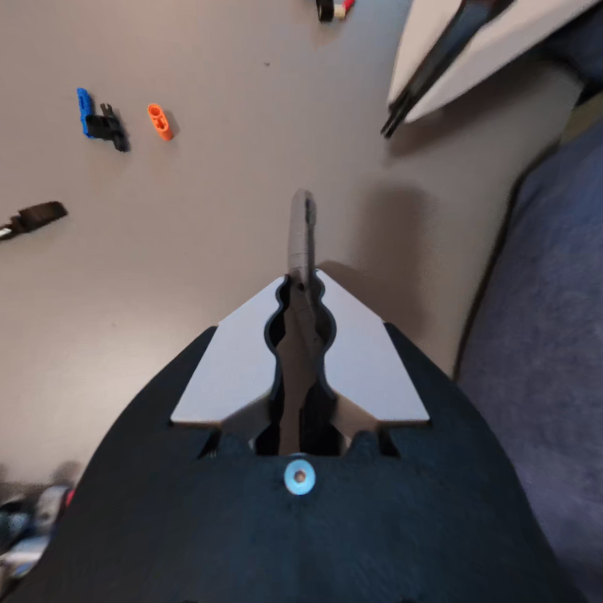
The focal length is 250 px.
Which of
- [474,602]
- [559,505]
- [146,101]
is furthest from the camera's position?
[146,101]

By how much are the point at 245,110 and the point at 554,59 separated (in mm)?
238

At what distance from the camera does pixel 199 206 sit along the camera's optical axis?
0.149m

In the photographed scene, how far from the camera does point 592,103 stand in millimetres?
199

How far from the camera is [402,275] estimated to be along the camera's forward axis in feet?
0.562

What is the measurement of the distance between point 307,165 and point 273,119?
0.113 ft

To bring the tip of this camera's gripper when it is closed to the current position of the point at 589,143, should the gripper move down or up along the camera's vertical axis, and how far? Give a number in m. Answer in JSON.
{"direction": "up", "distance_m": 0.076}

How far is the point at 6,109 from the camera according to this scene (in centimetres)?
13.2

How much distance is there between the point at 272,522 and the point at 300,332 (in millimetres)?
117

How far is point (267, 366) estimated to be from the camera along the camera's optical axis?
0.078 m

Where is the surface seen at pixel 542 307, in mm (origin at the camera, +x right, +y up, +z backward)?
(125, -3, -132)

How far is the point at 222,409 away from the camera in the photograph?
66 mm

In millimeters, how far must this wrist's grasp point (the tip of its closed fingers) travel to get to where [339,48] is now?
150

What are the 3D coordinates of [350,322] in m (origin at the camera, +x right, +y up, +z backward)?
(0.019, -0.008, -0.095)

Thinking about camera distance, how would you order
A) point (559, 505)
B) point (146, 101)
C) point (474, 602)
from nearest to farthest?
point (474, 602) → point (559, 505) → point (146, 101)

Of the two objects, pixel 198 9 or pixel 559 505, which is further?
pixel 198 9

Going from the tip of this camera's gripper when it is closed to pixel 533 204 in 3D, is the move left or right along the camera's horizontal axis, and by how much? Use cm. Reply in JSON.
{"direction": "right", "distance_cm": 14.9}

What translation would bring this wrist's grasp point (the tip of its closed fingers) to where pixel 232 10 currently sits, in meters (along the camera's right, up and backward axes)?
(-0.042, 0.159, 0.000)

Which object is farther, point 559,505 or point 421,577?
point 559,505

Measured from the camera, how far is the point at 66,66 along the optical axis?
5.39 inches

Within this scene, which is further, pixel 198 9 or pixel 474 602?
pixel 198 9

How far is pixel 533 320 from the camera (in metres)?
0.133

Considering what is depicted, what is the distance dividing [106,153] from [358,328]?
0.165m

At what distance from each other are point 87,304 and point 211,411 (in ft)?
0.399

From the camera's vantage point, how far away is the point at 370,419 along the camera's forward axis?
0.063 meters

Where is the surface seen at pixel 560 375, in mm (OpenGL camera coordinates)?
(122, -35, -119)

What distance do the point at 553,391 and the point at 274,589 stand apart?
15.0 centimetres
